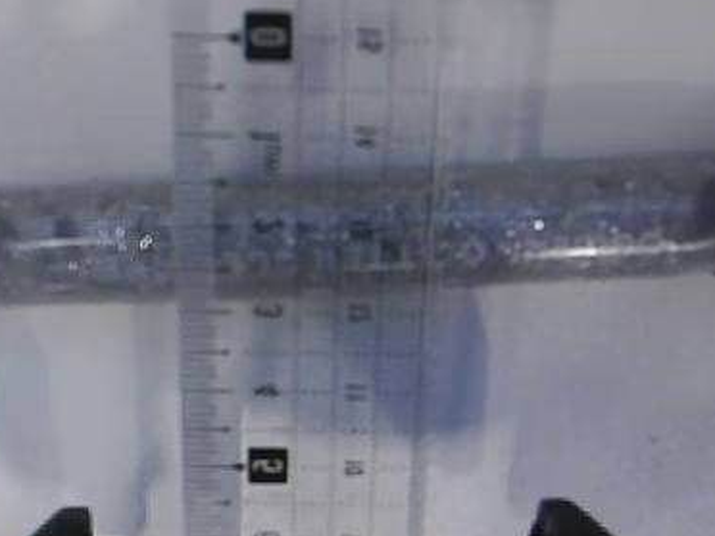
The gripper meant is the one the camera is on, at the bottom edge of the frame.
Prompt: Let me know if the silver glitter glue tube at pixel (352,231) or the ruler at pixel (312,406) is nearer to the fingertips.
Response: the ruler

